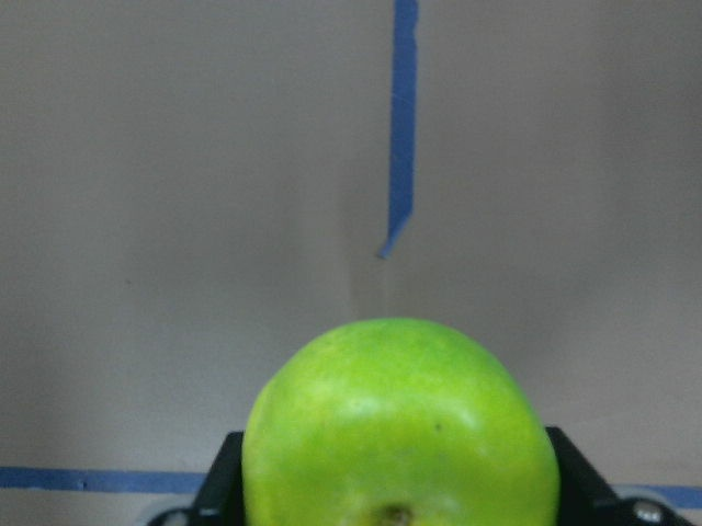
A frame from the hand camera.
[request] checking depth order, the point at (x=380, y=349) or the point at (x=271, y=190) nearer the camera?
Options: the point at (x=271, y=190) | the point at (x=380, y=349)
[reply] the point at (x=380, y=349)
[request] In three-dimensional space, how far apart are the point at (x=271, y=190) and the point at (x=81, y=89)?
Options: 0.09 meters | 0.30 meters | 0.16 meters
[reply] 0.09 meters
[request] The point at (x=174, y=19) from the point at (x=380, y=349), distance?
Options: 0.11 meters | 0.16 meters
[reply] 0.16 meters
